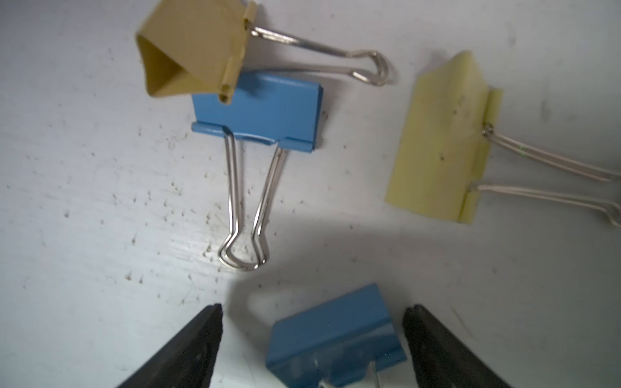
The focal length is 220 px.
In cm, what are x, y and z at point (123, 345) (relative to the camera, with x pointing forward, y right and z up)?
(10.8, -9.3, -7.1)

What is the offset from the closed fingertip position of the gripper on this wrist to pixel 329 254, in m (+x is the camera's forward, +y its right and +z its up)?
(0.003, 0.007, 0.024)

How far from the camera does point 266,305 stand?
10.1 centimetres

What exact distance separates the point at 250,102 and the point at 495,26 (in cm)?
10.3

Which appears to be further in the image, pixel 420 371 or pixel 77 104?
pixel 77 104

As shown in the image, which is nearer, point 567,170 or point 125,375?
point 567,170

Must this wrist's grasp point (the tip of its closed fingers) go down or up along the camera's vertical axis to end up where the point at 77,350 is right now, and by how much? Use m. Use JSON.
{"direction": "down", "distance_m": 0.024}

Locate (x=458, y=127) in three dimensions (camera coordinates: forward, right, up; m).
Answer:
(0.074, 0.050, 0.021)

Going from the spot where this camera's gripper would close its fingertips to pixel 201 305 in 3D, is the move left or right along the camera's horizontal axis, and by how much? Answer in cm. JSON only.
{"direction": "left", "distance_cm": 5.3}

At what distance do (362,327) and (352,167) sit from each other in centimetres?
5.9

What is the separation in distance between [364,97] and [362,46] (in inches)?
0.79

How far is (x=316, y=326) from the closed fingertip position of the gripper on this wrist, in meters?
0.006

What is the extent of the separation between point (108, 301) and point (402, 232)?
14.4cm

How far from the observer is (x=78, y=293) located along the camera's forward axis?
0.108 meters

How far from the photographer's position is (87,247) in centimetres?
10.6

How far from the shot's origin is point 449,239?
93 millimetres

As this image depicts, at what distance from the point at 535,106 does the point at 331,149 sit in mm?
84

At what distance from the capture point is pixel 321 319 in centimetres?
9.1

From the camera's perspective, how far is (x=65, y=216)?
10.6 centimetres

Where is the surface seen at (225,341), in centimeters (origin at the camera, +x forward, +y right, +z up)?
(10.4, -4.1, -6.6)

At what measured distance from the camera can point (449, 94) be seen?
7.5 centimetres

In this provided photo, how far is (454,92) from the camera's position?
0.073 m

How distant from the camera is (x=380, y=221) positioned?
0.312ft

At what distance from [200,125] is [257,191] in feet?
0.112

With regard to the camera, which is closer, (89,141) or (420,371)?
(420,371)
